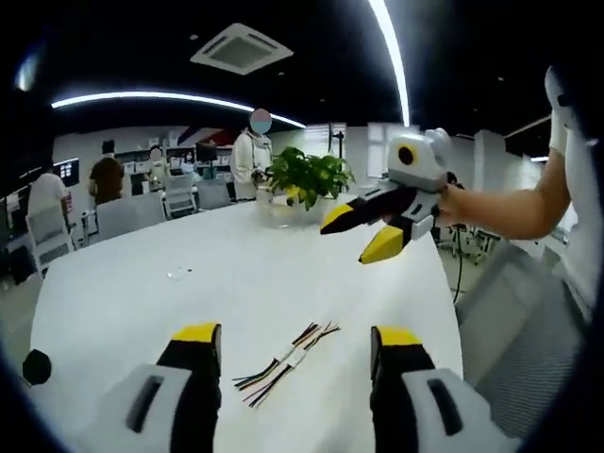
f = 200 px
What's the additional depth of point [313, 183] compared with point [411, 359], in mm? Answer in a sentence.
The gap is 706 mm.
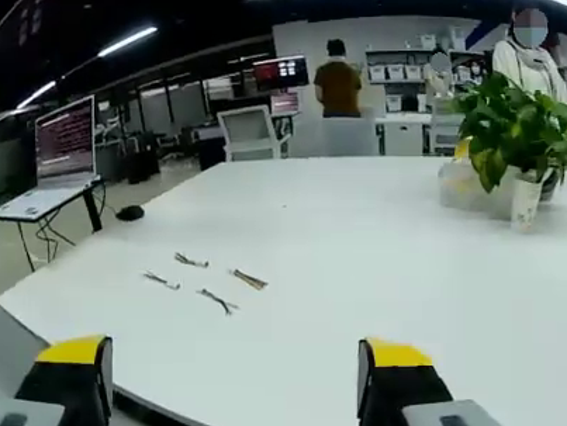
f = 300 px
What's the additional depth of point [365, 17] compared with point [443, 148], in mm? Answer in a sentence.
The gap is 1958 mm.
